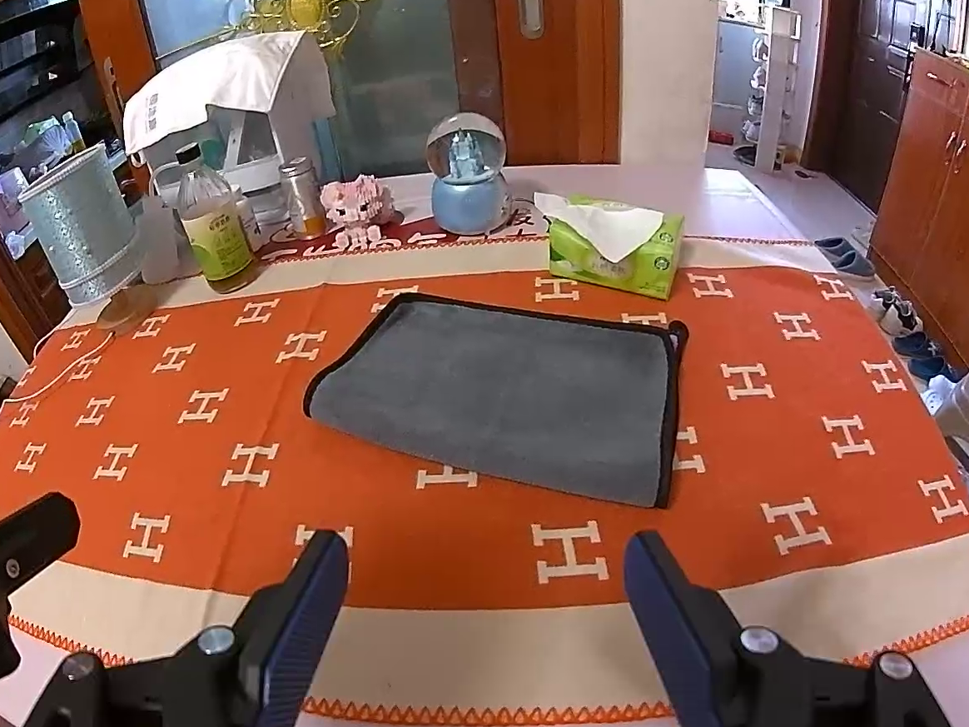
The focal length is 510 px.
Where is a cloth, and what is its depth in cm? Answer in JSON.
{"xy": [564, 404], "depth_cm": 40.7}
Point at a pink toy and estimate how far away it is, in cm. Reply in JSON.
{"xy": [356, 205], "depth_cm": 60.6}
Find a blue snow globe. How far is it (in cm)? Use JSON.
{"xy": [467, 148], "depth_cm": 56.2}
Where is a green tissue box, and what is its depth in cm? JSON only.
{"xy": [648, 272], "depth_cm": 48.4}
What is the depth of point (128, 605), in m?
0.31
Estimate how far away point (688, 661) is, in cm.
7.8
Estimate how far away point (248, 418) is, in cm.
44.0
